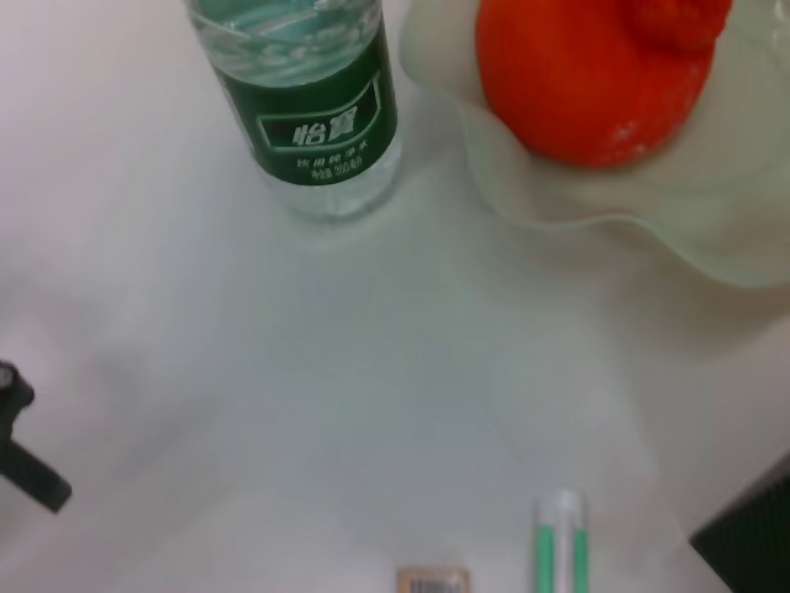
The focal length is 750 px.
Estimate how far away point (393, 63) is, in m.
0.337
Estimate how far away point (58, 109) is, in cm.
34.2
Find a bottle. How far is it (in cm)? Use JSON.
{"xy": [300, 64], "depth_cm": 22.5}
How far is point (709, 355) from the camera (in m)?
0.264
